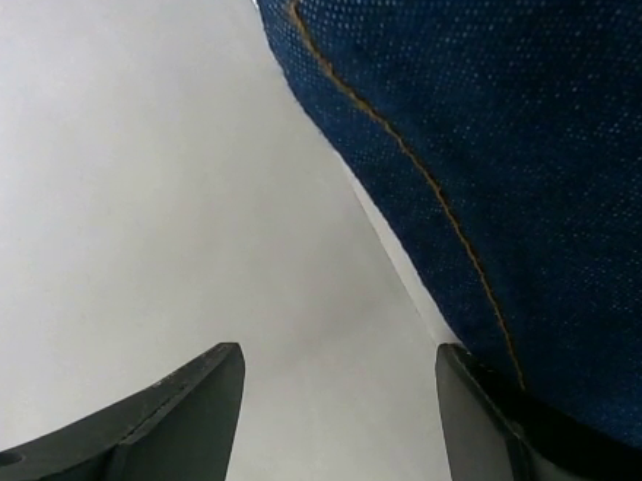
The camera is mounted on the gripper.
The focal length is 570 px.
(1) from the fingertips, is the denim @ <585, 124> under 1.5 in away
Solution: No
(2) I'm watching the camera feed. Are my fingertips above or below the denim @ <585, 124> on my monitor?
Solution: Below
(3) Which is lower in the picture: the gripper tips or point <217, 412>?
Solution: Point <217, 412>
